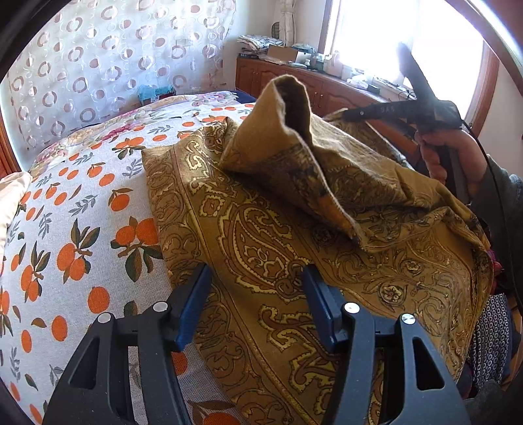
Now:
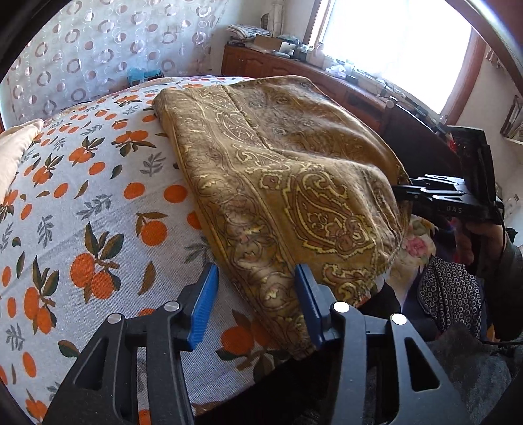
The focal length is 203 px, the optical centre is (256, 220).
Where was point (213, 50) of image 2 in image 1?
[225, 63]
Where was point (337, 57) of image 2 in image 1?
[355, 66]
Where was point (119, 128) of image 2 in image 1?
[118, 207]
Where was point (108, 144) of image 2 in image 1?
[105, 244]
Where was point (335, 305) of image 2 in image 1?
on the gripper
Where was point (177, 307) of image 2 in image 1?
on the gripper
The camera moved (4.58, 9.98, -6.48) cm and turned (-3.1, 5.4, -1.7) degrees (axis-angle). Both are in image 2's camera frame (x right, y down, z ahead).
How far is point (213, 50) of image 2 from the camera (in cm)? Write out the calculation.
In image 1: (225, 63)
Lens distortion: too large to triangulate
Depth: about 153.9 cm
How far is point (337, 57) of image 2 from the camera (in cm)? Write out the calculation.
In image 1: (355, 66)
Lens distortion: too large to triangulate
Depth: about 121.9 cm
